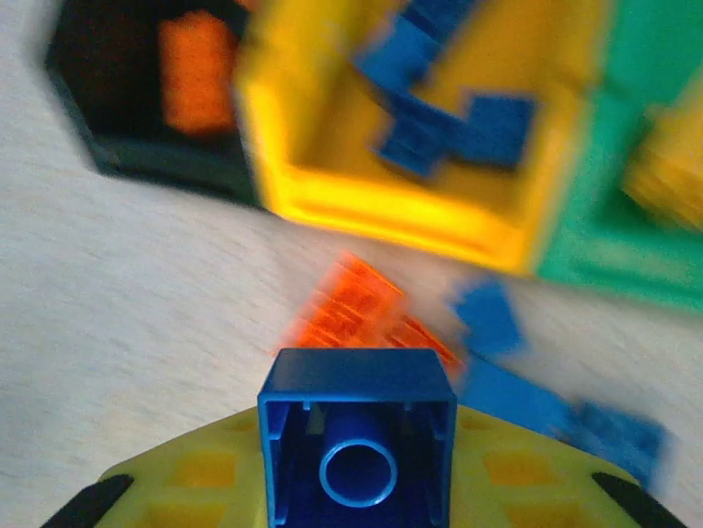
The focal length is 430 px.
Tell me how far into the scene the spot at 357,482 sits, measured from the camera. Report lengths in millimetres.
77 mm
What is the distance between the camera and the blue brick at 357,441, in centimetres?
7.3 cm
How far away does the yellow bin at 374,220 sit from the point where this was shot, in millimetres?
192 mm
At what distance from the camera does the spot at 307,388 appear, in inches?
2.8 in
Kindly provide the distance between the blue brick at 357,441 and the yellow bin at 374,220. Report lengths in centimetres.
13.0 cm
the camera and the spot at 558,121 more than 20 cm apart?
Nope
